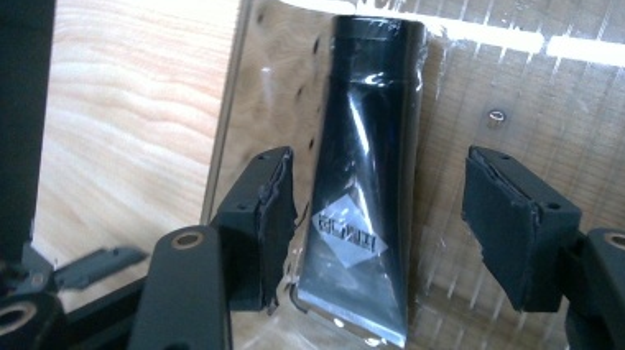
The camera is separated from the black tube at (x=367, y=186) by fifteen centimetres.
Measured across, the black tube at (x=367, y=186) comes to four centimetres.
